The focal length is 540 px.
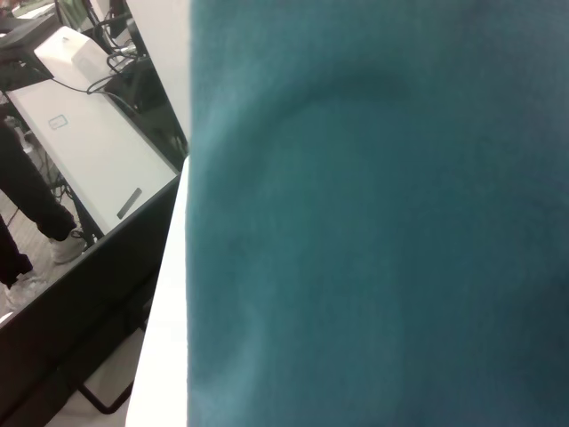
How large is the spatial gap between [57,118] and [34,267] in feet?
3.03

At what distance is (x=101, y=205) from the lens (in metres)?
1.65

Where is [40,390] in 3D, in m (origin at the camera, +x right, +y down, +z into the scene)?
(-0.270, 0.189, 0.590)

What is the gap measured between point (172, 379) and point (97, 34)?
4.619 feet

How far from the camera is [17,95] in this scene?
4.980ft

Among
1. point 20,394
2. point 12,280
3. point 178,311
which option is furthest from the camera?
point 12,280

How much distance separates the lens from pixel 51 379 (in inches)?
23.54

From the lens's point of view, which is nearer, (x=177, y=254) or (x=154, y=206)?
(x=177, y=254)

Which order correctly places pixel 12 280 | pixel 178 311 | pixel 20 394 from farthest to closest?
pixel 12 280, pixel 20 394, pixel 178 311

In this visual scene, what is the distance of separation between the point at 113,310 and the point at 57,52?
1148mm

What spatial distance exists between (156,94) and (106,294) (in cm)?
106.1

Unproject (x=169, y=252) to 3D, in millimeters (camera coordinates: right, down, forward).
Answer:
(-104, 31, 466)

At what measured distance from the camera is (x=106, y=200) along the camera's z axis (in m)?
1.65

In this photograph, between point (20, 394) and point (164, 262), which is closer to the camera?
point (164, 262)

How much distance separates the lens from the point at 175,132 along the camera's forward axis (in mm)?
1633

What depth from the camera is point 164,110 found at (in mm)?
1596

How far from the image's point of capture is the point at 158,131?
1.62 meters

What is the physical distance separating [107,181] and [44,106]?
0.27 metres

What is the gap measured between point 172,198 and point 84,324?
0.560ft

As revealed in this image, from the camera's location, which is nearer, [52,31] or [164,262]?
[164,262]

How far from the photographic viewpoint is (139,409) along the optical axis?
0.33 meters

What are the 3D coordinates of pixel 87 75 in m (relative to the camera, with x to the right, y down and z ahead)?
(-0.581, -0.408, 1.565)

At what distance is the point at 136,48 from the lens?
56.04 inches
